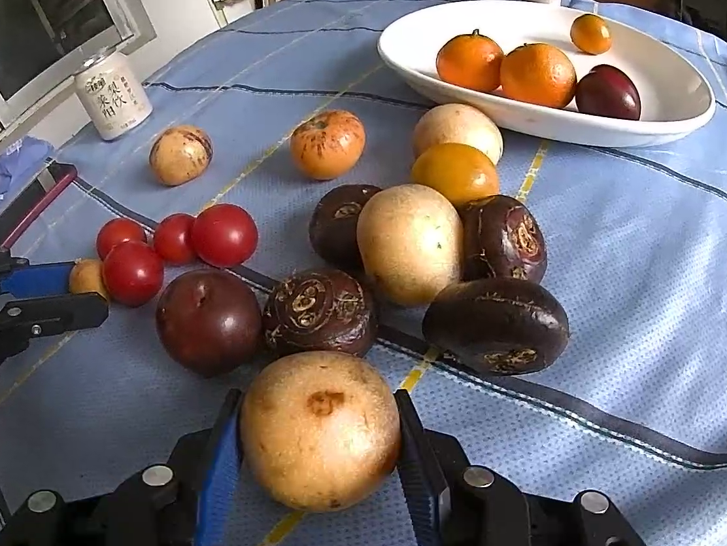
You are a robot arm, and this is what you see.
If we keep only the pixel columns to the right of the tan round fruit near [318, 414]'s center, is the dark elongated fruit near [504, 326]'s center kept? Return JSON.

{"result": "yes"}

After turning the printed photo 360 degrees, which side of the tan round fruit near [318, 414] is the dark elongated fruit near [504, 326] on, left or right? Return JSON.

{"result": "right"}

